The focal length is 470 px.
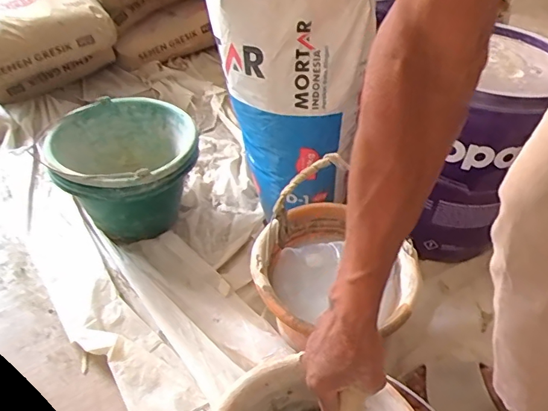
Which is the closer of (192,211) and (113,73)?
(192,211)

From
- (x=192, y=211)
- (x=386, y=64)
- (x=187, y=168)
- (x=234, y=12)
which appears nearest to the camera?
(x=386, y=64)

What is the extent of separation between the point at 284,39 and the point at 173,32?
801 mm

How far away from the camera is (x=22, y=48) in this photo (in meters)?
1.084

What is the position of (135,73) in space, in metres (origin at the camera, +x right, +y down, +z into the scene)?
(-0.395, -0.375, 1.340)

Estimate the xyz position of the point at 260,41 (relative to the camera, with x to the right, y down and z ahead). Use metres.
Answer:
(-0.020, -0.248, 0.712)

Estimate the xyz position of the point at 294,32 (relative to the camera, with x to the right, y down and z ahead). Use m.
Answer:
(0.031, -0.257, 0.700)

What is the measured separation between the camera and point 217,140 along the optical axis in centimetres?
118.8

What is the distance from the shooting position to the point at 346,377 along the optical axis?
44.5cm

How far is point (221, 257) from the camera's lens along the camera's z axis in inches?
35.69

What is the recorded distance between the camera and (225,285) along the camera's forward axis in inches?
32.44

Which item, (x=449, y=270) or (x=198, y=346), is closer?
(x=198, y=346)

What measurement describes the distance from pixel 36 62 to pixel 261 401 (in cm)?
97.7

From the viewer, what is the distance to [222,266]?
2.922 feet

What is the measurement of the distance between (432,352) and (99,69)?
109.7 cm

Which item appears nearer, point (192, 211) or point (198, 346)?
point (198, 346)

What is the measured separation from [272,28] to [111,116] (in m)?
0.424

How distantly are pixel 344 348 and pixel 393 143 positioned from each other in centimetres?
20.1

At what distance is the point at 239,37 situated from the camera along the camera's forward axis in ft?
2.400

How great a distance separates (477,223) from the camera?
2.716ft

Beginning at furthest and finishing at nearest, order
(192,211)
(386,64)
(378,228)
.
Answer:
(192,211)
(378,228)
(386,64)

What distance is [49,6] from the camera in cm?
119.1

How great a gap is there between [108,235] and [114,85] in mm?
573
